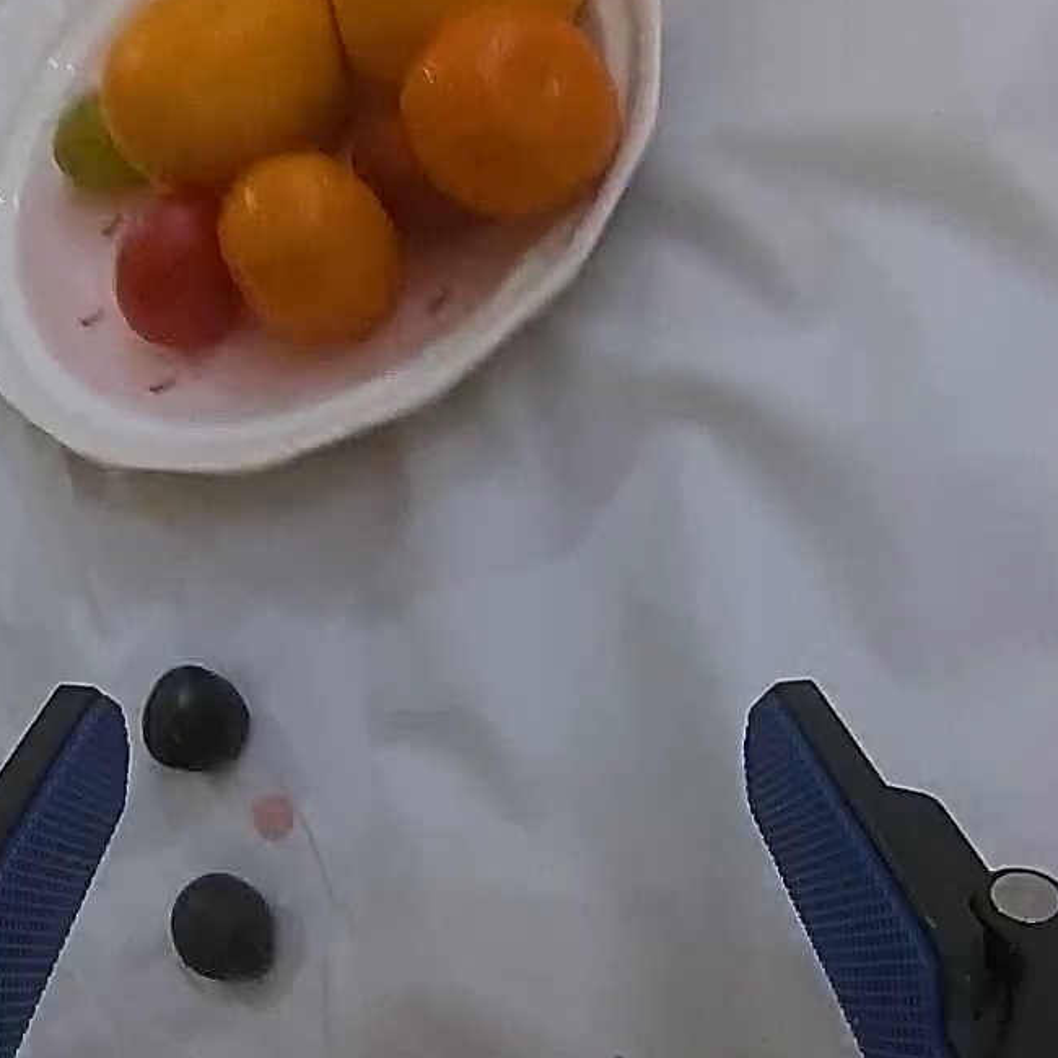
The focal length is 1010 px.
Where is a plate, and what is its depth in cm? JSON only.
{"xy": [64, 357], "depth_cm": 24.8}
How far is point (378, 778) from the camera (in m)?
0.20
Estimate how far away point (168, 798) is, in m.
0.21
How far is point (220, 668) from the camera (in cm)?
22.0
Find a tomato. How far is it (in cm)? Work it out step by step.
Position in the image: (171, 284)
Edge pixels: (154, 201), (191, 351)
Apparent size = sqrt((191 - 154)^2 + (351 - 201)^2) = 154 px
Physical size ≈ 3.8 cm
Depth = focal length * physical size / apparent size = 1010 * 3.8 / 154 = 24.9 cm
